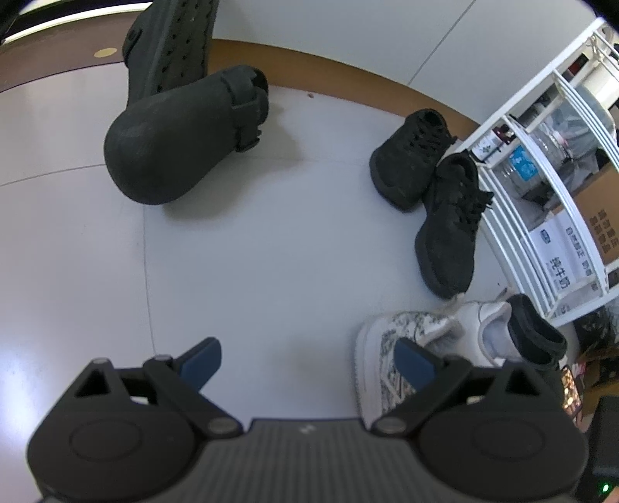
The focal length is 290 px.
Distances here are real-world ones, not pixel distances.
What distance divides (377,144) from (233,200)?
33.7 cm

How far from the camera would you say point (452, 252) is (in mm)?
370

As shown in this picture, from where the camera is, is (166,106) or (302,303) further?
(302,303)

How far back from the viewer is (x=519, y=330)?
14.71 inches

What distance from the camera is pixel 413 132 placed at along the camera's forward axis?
0.441 metres

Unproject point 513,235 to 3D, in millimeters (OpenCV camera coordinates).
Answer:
(505, -90, 568)

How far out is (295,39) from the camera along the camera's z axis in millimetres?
382

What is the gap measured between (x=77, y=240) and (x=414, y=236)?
45.2 cm

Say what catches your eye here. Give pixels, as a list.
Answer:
- white rack (542, 216)

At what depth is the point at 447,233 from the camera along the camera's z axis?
0.377m

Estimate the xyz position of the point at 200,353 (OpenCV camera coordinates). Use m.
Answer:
(-0.047, 0.035, 0.116)

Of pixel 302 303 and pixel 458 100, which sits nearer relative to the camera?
pixel 302 303

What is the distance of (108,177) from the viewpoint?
0.266 metres

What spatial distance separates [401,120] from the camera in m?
0.625

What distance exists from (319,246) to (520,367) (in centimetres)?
28.2

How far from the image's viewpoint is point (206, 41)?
26.4 cm

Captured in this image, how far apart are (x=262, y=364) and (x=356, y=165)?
13.68 inches

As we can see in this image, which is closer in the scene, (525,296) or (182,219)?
(182,219)
